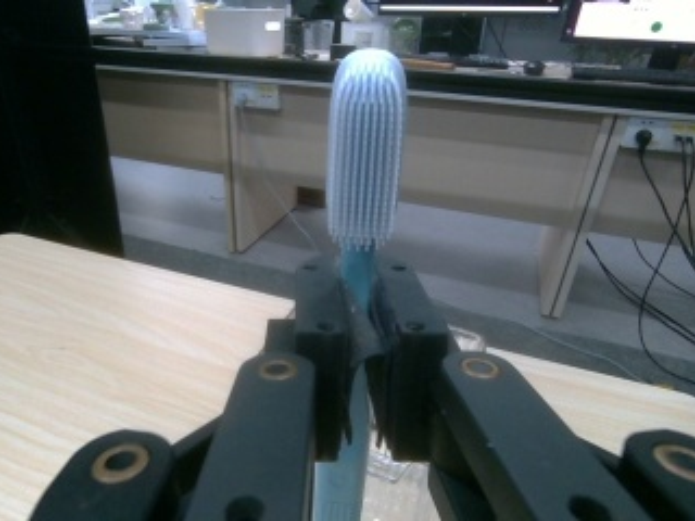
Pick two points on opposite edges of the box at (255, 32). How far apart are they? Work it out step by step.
Real size ≈ 24.6 cm
Edge pixels: (207, 32), (283, 32)
Size in pixels = 283 - 207 = 76 px
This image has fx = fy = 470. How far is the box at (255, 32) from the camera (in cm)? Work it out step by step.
Distance from the camera = focal length × real size / size in pixels = 470 × 24.6 / 76 = 152.1 cm
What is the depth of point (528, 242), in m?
2.038
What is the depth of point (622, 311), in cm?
160.0
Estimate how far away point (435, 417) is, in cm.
7.6
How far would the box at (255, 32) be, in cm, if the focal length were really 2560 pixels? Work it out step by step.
Distance from the camera = focal length × real size / size in pixels = 2560 × 24.6 / 76 = 828.6 cm
